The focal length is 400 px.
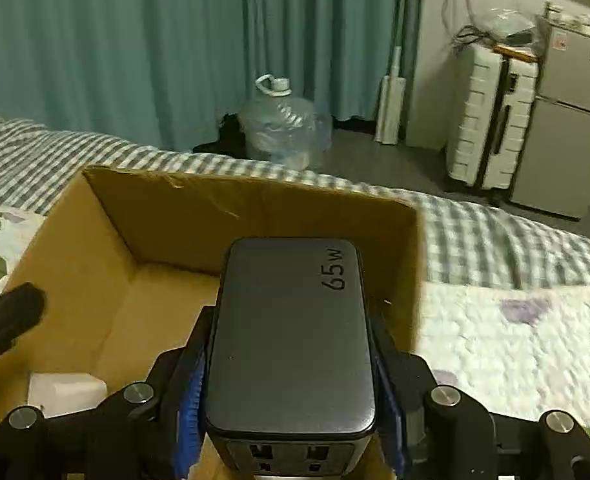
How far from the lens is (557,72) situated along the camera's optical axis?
116.8cm

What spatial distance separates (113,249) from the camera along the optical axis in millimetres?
283

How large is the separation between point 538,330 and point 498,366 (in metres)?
0.05

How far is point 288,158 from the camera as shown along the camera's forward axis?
5.116 ft

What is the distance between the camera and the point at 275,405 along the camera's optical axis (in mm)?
84

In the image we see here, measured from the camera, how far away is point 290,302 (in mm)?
104

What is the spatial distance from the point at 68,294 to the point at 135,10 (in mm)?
1346

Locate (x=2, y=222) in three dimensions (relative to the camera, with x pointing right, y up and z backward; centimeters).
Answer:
(-31.7, 1.4, -34.7)

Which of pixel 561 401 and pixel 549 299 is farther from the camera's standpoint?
pixel 549 299

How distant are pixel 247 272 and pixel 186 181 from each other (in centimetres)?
13.7

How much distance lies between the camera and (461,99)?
1443 millimetres

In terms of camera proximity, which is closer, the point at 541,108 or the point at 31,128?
the point at 31,128

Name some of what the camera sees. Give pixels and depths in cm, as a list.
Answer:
- small grey refrigerator (577, 117): 123.4 cm
- white suitcase (490, 117): 136.5 cm

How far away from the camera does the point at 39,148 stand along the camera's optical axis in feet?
1.58

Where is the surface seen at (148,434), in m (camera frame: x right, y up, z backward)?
(-0.029, -0.040, -0.070)

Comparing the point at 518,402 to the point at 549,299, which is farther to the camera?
the point at 549,299

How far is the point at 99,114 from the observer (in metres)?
1.22

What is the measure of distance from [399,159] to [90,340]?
184.7 cm
